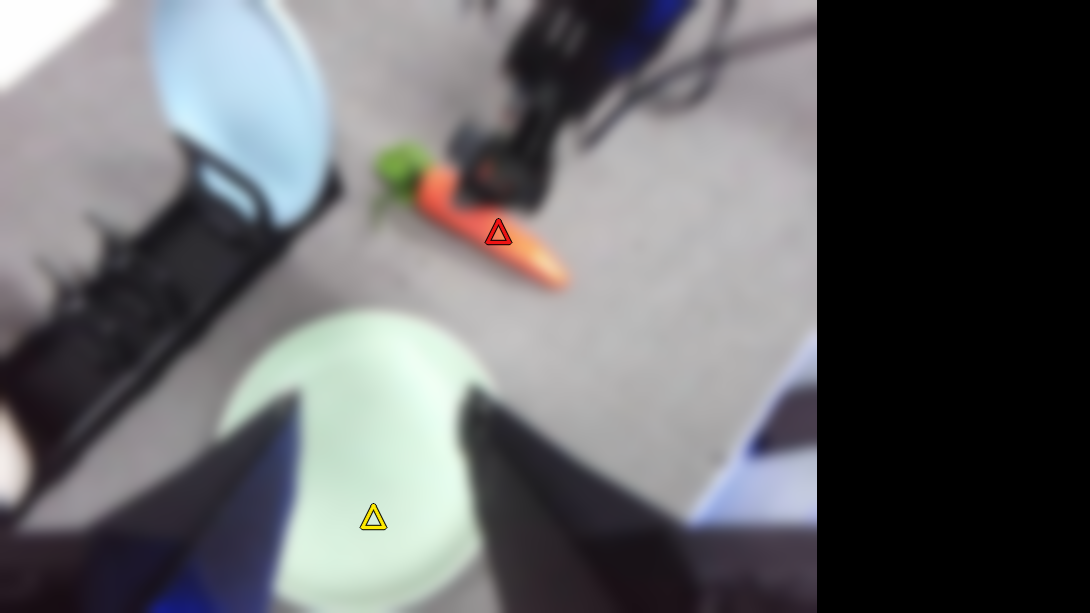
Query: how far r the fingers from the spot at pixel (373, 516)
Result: Estimated at 31.4 cm.
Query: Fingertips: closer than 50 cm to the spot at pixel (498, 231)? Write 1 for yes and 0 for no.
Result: 1
